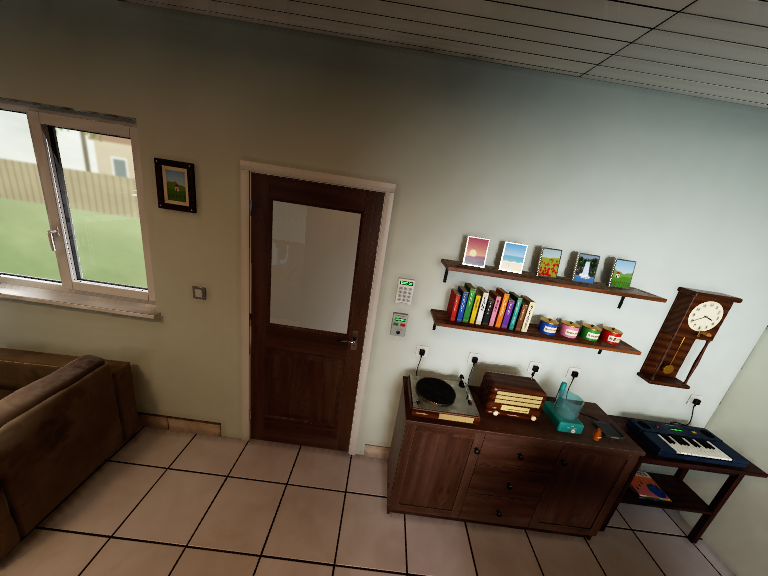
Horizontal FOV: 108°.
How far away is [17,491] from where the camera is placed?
1383 mm

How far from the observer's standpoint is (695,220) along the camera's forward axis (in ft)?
5.42

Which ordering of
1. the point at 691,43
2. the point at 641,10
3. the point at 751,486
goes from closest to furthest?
the point at 641,10 < the point at 691,43 < the point at 751,486

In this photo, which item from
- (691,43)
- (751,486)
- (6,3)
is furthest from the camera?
(751,486)

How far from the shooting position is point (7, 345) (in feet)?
6.63

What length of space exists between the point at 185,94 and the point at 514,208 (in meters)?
1.94

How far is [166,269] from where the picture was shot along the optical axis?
1821 mm

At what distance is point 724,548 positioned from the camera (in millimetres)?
1884

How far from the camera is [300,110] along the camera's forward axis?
1.53m

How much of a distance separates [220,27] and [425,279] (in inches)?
67.69

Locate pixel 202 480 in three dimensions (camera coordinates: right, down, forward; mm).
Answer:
(-1217, 1291, 1883)

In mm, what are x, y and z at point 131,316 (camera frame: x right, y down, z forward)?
(-1735, 196, 1929)

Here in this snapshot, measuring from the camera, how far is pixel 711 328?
68.78 inches

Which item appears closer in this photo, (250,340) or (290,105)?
(290,105)

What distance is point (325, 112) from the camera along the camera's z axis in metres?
1.53

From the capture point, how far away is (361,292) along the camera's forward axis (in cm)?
183.9

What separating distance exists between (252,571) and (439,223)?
7.089 ft

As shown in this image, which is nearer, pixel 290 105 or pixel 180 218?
pixel 290 105

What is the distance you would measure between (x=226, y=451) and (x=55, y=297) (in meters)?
1.57

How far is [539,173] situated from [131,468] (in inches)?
125.99

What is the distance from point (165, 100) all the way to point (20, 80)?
0.78 m

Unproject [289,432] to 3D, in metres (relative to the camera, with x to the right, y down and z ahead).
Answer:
(-0.741, 1.133, 2.201)
